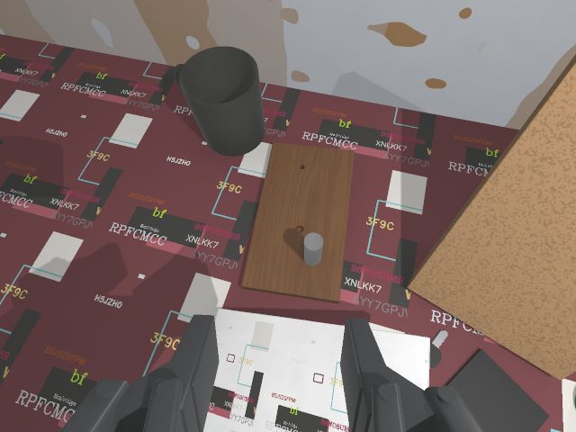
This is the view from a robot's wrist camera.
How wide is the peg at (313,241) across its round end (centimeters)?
1.7 centimeters

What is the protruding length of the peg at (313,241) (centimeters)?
4.8 centimeters

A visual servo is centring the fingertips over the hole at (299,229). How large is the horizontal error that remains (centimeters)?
12.7 centimeters

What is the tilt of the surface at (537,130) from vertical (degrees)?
33°

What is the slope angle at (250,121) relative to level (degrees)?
88°

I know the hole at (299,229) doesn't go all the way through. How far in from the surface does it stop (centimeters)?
0.5 centimeters

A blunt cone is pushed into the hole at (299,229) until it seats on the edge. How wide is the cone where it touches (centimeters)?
0.9 centimeters

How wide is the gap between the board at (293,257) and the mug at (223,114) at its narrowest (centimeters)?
1.8 centimeters

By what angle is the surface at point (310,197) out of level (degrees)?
0°

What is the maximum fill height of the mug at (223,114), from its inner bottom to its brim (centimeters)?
8.3 centimeters

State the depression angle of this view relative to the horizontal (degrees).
65°

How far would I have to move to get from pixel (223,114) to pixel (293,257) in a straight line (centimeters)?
16.3 centimeters

